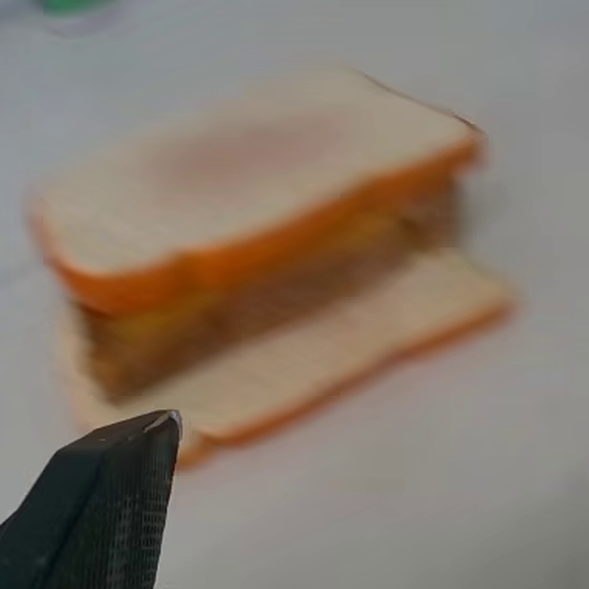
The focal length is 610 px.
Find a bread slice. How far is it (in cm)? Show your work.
Pixel: (211, 200)
Endpoints: (52, 266), (435, 108)
Span in the image = sqrt((435 - 52)**2 + (266 - 108)**2) = 414 px
Actual span ~ 13.4 cm
Distance from the camera = focal length * actual span / span in the image = 610 * 13.4 / 414 = 19.7 cm
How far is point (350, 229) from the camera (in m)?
0.190
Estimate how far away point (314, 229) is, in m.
0.185
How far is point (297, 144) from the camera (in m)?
0.207
